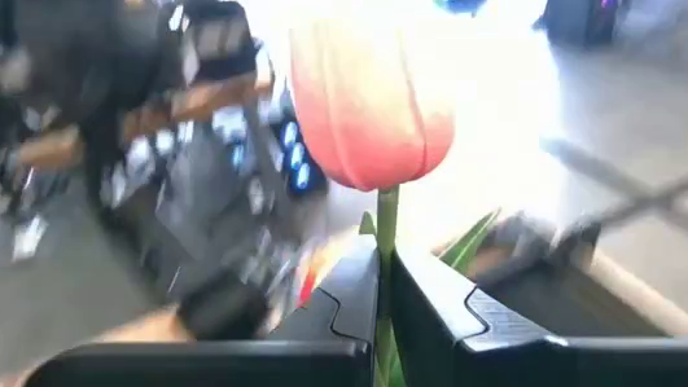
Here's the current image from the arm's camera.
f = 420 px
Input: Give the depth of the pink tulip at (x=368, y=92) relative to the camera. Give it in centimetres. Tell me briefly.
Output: Approximately 7.7cm.
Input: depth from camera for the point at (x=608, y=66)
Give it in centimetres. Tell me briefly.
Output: Roughly 255.9cm from the viewpoint.
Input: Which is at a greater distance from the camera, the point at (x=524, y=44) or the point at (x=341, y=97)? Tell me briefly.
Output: Probably the point at (x=524, y=44).
